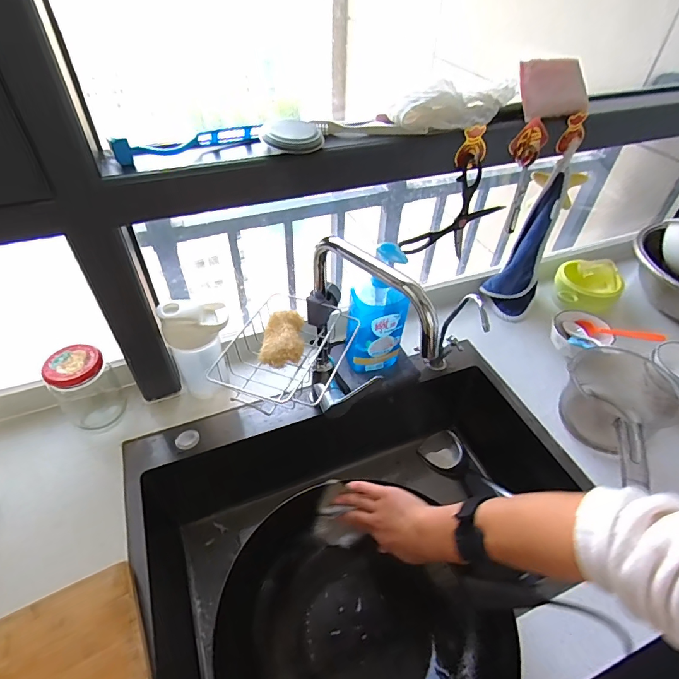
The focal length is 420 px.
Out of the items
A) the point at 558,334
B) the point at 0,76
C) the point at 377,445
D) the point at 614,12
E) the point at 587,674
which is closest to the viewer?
the point at 0,76

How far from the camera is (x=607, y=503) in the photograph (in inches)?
12.36

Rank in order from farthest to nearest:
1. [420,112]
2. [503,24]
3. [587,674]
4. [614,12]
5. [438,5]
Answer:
[438,5]
[503,24]
[614,12]
[420,112]
[587,674]

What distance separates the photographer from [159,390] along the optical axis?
2.364 ft

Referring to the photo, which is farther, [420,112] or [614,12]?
[614,12]

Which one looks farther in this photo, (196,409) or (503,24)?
(503,24)

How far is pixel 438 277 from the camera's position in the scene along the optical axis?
4.012 feet

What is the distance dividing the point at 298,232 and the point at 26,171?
0.764 meters

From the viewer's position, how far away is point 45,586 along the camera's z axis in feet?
1.798

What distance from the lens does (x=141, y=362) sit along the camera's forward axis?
0.670 m

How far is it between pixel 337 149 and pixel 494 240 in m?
0.721

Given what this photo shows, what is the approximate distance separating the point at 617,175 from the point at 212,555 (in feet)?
4.314

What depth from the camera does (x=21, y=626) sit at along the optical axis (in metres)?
0.493

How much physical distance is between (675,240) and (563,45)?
0.773 meters

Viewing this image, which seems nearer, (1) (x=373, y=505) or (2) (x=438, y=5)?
(1) (x=373, y=505)

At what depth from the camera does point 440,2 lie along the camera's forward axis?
5.251 ft

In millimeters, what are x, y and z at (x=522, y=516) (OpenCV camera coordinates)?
(160, 155, 370)

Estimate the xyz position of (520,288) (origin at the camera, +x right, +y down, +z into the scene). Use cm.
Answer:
(36.8, -10.4, 85.8)

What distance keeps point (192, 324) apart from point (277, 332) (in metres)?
0.165

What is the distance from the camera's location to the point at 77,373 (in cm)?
62.4

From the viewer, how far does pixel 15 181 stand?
1.510 ft

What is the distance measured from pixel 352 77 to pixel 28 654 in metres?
2.597

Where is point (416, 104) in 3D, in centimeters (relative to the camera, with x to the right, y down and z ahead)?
(10.3, -31.6, 56.9)
